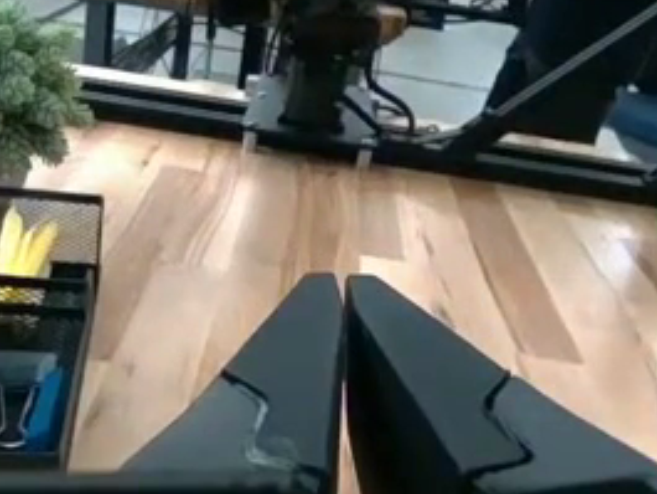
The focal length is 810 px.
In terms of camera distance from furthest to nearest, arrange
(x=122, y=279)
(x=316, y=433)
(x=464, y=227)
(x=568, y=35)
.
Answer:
(x=568, y=35) > (x=464, y=227) > (x=122, y=279) > (x=316, y=433)

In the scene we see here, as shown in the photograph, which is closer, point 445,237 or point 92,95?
point 445,237

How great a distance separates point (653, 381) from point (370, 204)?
0.877ft

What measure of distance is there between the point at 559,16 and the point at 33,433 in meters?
1.65

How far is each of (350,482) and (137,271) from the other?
210 millimetres

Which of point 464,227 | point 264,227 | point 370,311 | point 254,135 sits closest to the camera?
point 370,311

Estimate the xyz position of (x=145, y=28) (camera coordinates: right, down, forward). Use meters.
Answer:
(-0.462, -0.548, 1.954)

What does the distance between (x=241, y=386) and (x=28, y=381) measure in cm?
29.9

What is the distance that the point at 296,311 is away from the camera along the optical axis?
0.09 meters

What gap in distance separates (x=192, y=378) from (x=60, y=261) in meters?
0.11

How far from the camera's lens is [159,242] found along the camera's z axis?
21.60 inches

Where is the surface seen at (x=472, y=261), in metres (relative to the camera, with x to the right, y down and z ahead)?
(0.105, 0.010, 0.605)

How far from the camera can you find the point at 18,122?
0.49m

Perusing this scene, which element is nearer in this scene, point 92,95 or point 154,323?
point 154,323

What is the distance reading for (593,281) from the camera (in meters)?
0.61

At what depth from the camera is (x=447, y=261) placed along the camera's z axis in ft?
1.96

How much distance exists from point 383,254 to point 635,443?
219 millimetres

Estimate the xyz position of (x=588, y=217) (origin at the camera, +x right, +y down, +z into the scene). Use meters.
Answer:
(0.232, -0.028, 0.733)

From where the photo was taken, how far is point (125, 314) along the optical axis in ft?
1.51

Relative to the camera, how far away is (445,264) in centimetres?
59.3

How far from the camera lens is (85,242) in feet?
1.51

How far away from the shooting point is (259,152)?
74.8 cm
